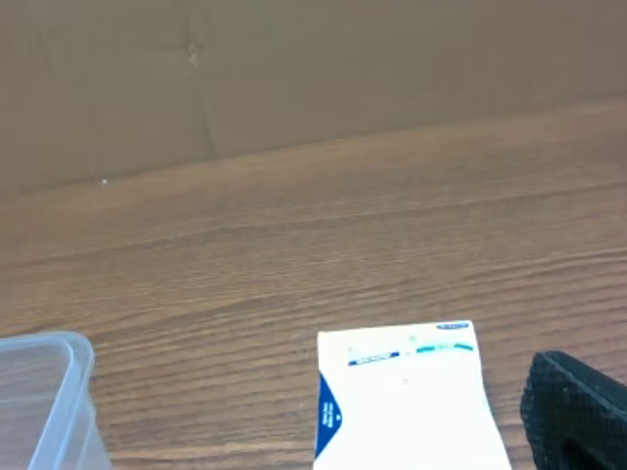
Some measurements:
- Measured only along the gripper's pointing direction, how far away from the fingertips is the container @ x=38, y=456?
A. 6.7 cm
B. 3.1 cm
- A. 6.7 cm
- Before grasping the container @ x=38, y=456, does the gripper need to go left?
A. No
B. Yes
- B. Yes
